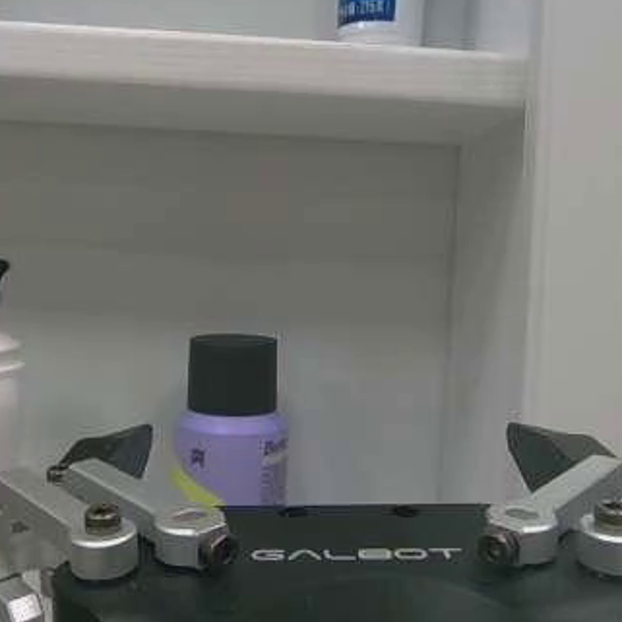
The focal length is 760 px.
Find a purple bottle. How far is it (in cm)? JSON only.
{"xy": [231, 429], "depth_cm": 27.3}
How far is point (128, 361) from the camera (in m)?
0.324
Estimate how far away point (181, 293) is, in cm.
32.5
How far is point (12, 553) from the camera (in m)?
0.163
